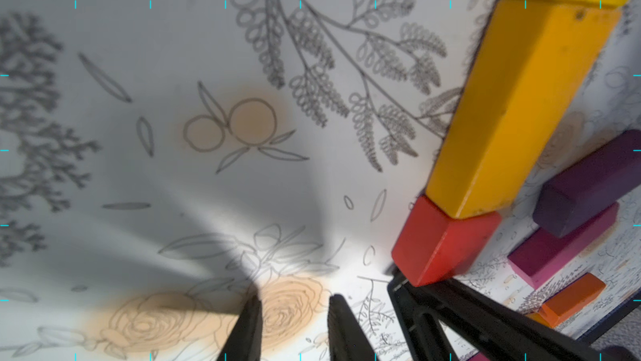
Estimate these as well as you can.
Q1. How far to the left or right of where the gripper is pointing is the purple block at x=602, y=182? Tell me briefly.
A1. 14.6 cm right, more or less.

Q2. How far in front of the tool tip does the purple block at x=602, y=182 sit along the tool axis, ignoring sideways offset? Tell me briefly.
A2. Estimated 4.5 cm.

